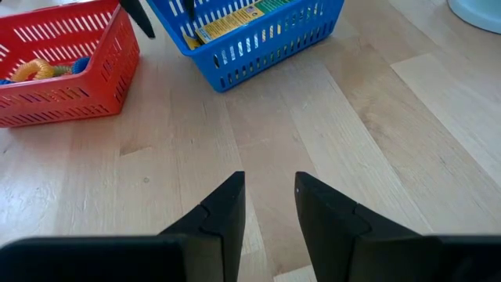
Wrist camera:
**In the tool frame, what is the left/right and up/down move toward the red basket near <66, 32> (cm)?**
20.0 centimetres left, 6.8 centimetres up

